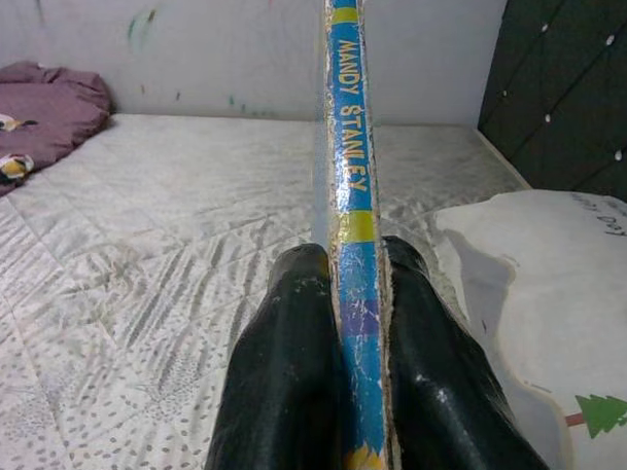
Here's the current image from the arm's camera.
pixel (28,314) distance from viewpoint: 0.619 metres
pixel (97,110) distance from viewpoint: 1.280 metres
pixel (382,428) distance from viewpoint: 0.059 metres
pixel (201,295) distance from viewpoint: 0.661 metres
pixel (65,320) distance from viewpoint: 0.610 metres
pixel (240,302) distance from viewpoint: 0.649 metres
